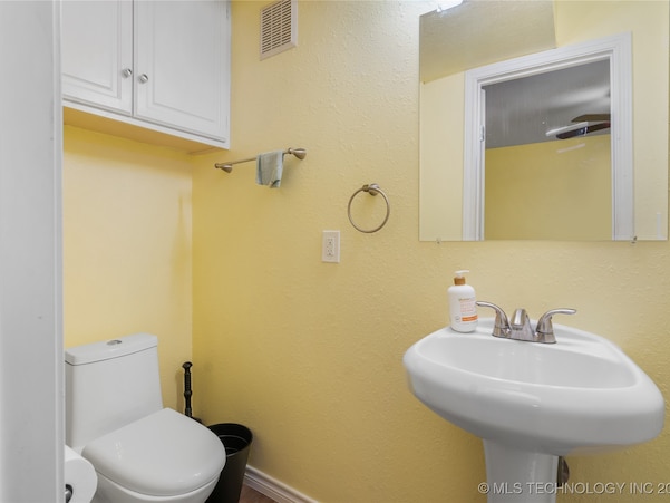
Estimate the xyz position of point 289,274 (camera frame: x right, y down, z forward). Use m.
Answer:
(-0.19, 0.10, 1.55)

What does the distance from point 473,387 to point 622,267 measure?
582mm

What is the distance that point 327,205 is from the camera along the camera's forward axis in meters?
1.44

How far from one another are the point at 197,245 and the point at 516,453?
1638 millimetres

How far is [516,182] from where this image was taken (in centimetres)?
109

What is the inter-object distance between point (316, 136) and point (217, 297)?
3.04 ft

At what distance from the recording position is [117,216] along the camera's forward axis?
167 centimetres

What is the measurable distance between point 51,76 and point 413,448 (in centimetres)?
133

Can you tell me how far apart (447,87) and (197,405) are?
187 centimetres

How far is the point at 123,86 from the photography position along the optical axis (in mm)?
1387

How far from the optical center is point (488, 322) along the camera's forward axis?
42.6 inches

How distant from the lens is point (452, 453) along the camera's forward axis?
3.80ft

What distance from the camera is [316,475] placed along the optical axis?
1.46 metres

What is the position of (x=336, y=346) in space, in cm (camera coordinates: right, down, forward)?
(0, 37, 142)

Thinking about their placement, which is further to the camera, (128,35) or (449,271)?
(128,35)

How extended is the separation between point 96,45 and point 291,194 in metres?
0.87

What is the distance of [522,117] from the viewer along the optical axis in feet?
3.54

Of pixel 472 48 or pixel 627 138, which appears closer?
pixel 627 138

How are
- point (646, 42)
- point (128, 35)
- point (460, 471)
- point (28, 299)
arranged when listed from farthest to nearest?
point (128, 35), point (460, 471), point (646, 42), point (28, 299)

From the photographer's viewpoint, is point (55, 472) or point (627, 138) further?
point (627, 138)

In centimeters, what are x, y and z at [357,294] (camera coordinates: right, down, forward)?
(8, 16, 137)

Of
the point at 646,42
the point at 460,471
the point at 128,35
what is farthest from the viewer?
the point at 128,35

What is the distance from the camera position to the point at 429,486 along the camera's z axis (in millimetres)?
1202
